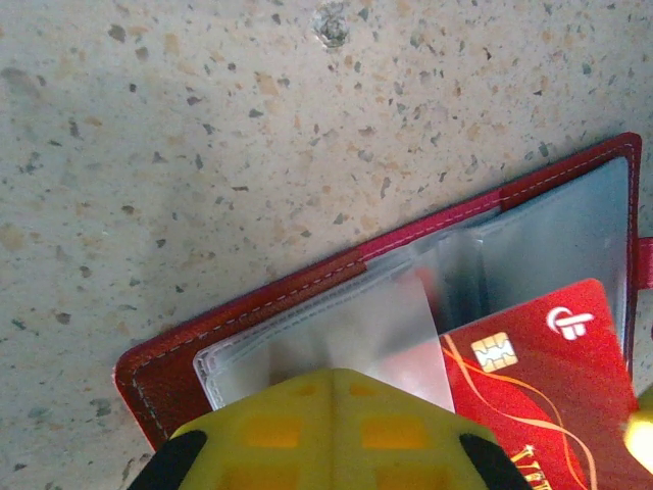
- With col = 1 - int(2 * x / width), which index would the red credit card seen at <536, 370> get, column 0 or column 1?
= column 0
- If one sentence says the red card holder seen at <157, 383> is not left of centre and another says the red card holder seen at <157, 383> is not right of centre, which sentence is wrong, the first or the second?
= the first
